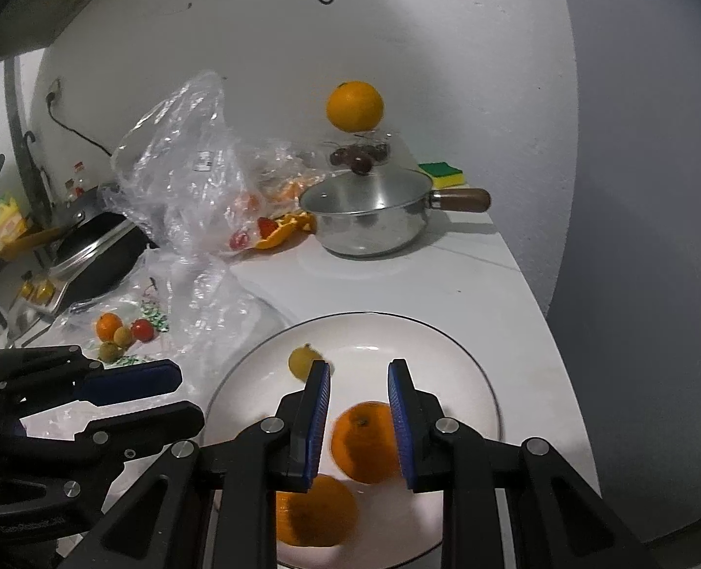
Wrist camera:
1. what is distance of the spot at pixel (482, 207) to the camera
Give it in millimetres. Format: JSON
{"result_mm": 316}
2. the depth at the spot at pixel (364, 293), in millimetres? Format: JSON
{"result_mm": 297}
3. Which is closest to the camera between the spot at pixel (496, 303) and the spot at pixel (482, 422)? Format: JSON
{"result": "spot at pixel (482, 422)"}
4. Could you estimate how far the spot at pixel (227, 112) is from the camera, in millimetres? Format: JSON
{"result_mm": 551}
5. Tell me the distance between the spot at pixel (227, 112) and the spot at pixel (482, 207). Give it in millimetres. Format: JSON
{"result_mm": 570}
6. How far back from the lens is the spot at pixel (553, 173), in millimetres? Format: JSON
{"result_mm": 519}
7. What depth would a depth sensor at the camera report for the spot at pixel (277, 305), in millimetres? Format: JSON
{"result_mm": 304}
